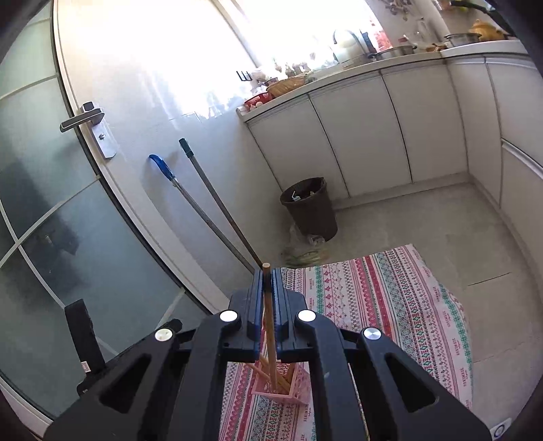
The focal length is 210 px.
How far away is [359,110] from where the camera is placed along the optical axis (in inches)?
33.69

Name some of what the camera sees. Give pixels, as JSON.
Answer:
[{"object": "glass door", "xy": [51, 221]}, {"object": "holder", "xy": [288, 385]}]

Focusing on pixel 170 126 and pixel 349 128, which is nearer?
pixel 170 126

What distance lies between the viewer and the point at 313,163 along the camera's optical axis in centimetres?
113.4

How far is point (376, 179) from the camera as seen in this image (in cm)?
104.8

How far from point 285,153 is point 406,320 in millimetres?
1040

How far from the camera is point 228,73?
41.98 inches

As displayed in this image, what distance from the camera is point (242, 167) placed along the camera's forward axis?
40.22 inches

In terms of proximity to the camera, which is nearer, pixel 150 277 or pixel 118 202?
pixel 118 202

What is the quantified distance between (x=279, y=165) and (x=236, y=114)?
1.301ft

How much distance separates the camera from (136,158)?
21.29 inches

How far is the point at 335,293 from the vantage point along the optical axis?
1.628 ft

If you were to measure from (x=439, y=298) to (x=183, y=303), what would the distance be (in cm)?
63.3

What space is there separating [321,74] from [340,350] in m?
1.620

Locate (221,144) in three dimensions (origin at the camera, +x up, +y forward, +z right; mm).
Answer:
(378, 918, -217)

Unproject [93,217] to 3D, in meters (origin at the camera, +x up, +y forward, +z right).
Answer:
(0.015, 0.338, -0.381)

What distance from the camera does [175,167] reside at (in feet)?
2.226

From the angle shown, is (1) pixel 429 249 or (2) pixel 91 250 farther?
(1) pixel 429 249
